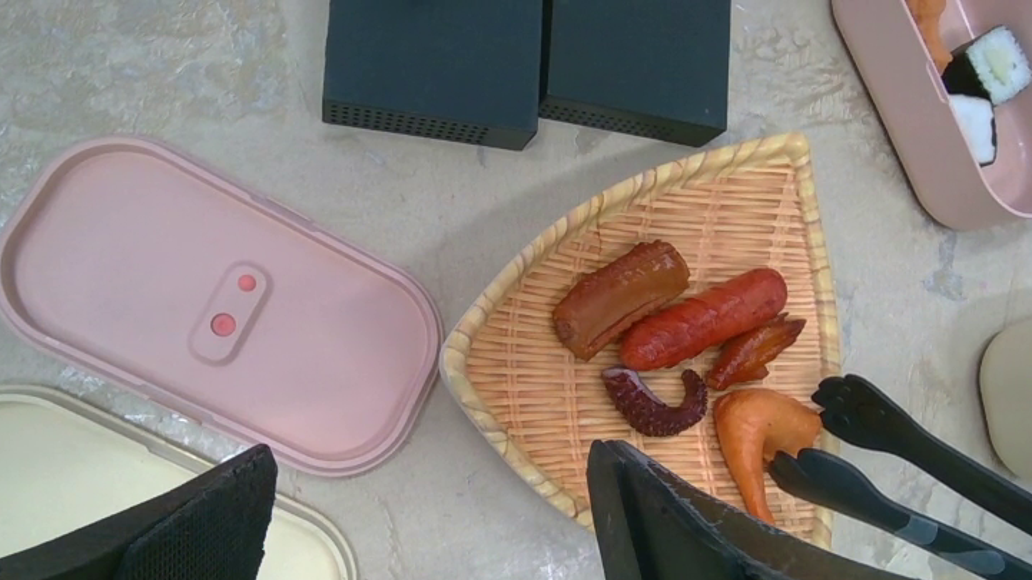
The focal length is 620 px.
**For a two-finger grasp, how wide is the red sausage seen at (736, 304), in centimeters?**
Around 2.5 cm across.

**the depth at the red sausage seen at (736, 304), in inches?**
I'd estimate 11.8 in.

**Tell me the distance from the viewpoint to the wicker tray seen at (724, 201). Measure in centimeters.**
It's roughly 31.4 cm from the lens.

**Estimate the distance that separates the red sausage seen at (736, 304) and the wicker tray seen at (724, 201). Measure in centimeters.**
About 5.5 cm, straight-line.

